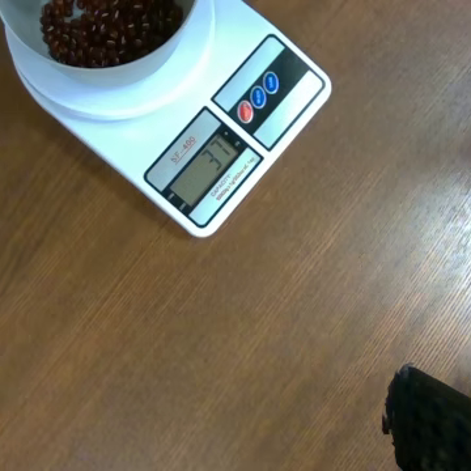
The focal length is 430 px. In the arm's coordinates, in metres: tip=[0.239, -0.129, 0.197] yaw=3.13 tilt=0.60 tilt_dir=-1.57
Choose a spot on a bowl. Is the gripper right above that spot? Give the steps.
Bowl: pixel (110, 73)
Going straight down, the gripper lands at: (198, 325)
Offset right in the image ≈ -0.052 m
Offset up in the image ≈ 0.146 m
Image right, in the arm's axes = (cos(yaw), sin(yaw)) = (cos(3.13), sin(3.13)) = (-1.000, 0.012)
Image up, in the arm's axes = (-sin(yaw), cos(yaw)) = (-0.012, -1.000)
Move = offset right · image right + offset up · image up = -0.052 · (-1.000, 0.012) + 0.146 · (-0.012, -1.000) = (0.050, -0.147) m
New position = tip + move = (0.239, -0.129) + (0.050, -0.147) = (0.289, -0.276) m
Distance to move = √(0.050² + (-0.147)²) = 0.155 m
Lined up (within 0.02 m)? 0.155 ≥ 0.02, so no
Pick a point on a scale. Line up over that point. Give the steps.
Scale: pixel (191, 130)
Going straight down, the gripper lands at: (198, 325)
Offset right in the image ≈ -0.006 m
Offset up in the image ≈ 0.135 m
Image right, in the arm's axes = (cos(yaw), sin(yaw)) = (cos(3.13), sin(3.13)) = (-1.000, 0.012)
Image up, in the arm's axes = (-sin(yaw), cos(yaw)) = (-0.012, -1.000)
Move = offset right · image right + offset up · image up = -0.006 · (-1.000, 0.012) + 0.135 · (-0.012, -1.000) = (0.004, -0.135) m
New position = tip + move = (0.239, -0.129) + (0.004, -0.135) = (0.243, -0.264) m
Distance to move = √(0.004² + (-0.135)²) = 0.135 m
Lined up before the move (within 0.02 m)? 0.135 ≥ 0.02, so no
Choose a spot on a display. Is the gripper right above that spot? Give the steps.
Display: pixel (217, 155)
Going straight down, the gripper lands at: (198, 325)
Offset right in the image ≈ 0.013 m
Offset up in the image ≈ 0.118 m
Image right, in the arm's axes = (cos(yaw), sin(yaw)) = (cos(3.13), sin(3.13)) = (-1.000, 0.012)
Image up, in the arm's axes = (-sin(yaw), cos(yaw)) = (-0.012, -1.000)
Move = offset right · image right + offset up · image up = 0.013 · (-1.000, 0.012) + 0.118 · (-0.012, -1.000) = (-0.014, -0.118) m
New position = tip + move = (0.239, -0.129) + (-0.014, -0.118) = (0.225, -0.247) m
Distance to move = √((-0.014)² + (-0.118)²) = 0.119 m
Lined up (within 0.02 m)? 0.119 ≥ 0.02, so no
